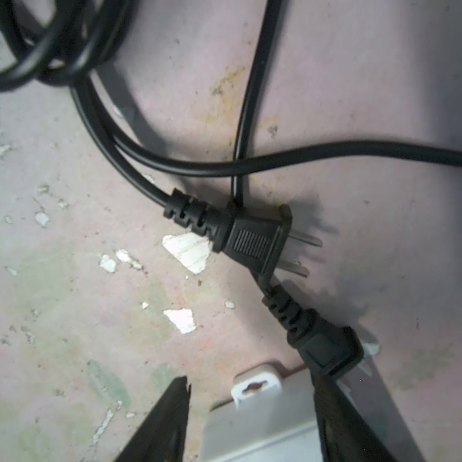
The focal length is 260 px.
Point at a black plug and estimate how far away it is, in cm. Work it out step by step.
Pixel: (327, 345)
Endpoints: (279, 285), (348, 371)
Size in the image = √((348 − 279)² + (371 − 285)²) = 110 px
True size ≈ 4.7 cm
Depth = focal length × true size / size in the image = 260 × 4.7 / 110 = 11.1 cm
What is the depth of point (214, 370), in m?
0.141
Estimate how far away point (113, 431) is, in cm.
15.9
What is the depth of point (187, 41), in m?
0.088
